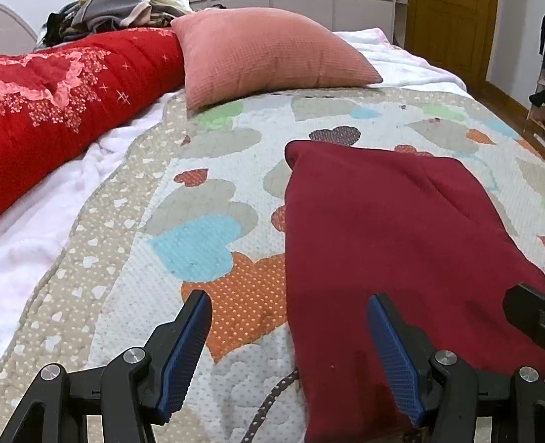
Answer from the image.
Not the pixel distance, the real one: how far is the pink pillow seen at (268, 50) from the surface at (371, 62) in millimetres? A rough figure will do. 471 millimeters.
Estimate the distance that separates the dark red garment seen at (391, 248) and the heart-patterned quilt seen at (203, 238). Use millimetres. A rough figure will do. 177 millimeters.
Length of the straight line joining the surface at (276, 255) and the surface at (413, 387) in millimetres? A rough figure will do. 206 millimeters.
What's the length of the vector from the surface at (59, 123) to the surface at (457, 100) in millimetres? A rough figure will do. 792 millimeters.
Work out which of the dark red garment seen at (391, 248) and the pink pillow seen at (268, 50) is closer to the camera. The dark red garment.
